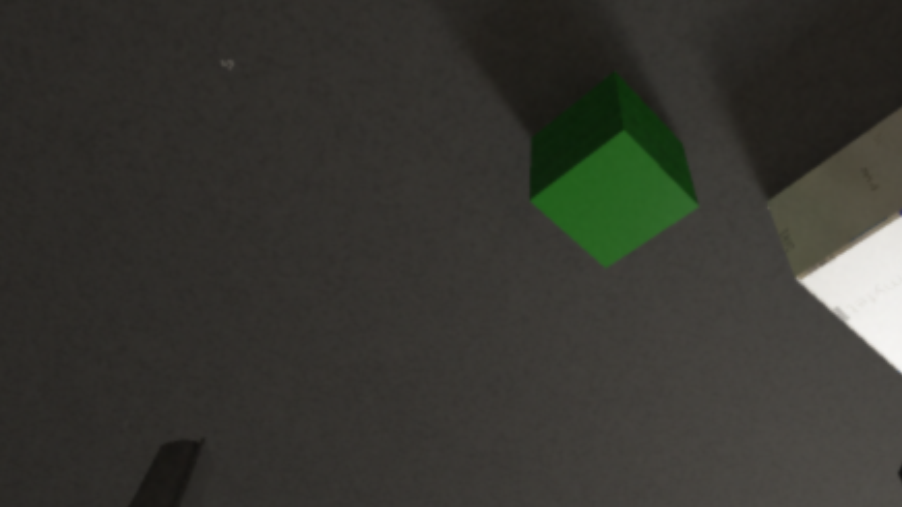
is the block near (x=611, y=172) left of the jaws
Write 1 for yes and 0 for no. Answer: 0
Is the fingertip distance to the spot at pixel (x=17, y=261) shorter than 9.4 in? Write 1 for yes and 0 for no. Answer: 1
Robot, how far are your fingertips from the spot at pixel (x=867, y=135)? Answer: 4.1 in
